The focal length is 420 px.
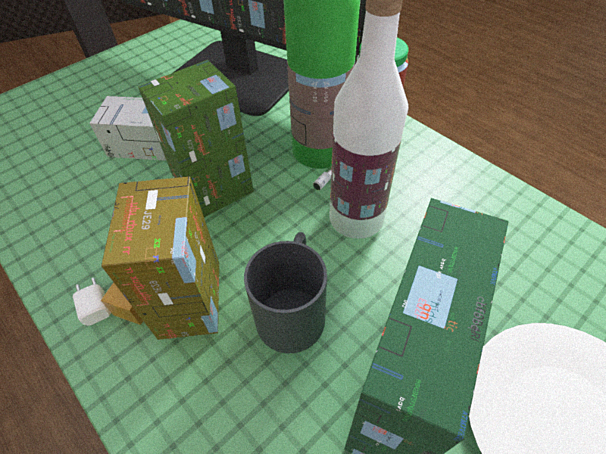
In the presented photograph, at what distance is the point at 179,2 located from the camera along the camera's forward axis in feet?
2.391

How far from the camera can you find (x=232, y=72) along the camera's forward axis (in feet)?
2.579

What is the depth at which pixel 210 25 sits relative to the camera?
2.395 feet

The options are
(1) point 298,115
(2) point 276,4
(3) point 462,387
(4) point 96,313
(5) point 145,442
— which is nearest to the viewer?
(3) point 462,387

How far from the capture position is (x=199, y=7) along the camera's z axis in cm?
71.4

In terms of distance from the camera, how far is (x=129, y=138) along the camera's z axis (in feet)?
2.061

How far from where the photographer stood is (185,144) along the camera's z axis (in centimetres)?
48.5

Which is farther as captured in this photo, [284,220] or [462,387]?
[284,220]

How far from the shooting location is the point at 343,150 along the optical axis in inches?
17.73

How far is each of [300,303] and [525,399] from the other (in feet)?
0.838

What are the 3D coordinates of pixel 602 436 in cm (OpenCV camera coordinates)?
(29.0, 20.3, 40.6)

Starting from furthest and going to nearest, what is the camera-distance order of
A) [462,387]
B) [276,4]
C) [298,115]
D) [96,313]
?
1. [276,4]
2. [298,115]
3. [96,313]
4. [462,387]

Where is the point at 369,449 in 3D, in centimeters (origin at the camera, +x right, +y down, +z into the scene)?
(5.7, 19.1, 36.0)

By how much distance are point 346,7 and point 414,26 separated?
232.1 cm

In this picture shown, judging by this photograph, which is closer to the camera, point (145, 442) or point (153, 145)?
point (145, 442)

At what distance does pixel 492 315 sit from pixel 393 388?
11.24 inches

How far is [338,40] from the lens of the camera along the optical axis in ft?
1.582

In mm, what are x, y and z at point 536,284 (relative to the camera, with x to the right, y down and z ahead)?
(286, 70, 512)

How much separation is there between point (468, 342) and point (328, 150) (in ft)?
1.294

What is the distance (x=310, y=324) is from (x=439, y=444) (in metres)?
0.180

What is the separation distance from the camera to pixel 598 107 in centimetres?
198.6

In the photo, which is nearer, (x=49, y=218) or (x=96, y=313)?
(x=96, y=313)

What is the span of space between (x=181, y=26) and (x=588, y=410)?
967 millimetres
